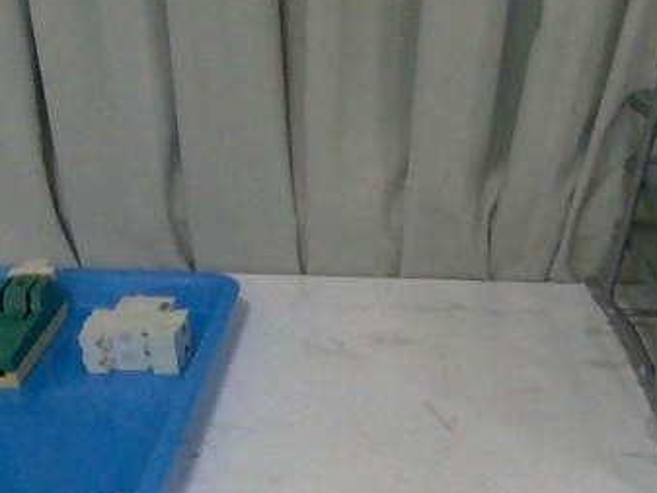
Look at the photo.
### What's the range from the camera to the spot at pixel [106, 341]?
59.9 cm.

### Give a pixel on the green-and-cream block, and its distance along the optical axis in centimeters.
[10, 328], 61.8 cm

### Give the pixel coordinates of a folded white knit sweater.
No folded white knit sweater visible.

### What is the direct line distance between the spot at pixel [143, 275] and the spot at pixel [581, 125]?
40.7 cm.

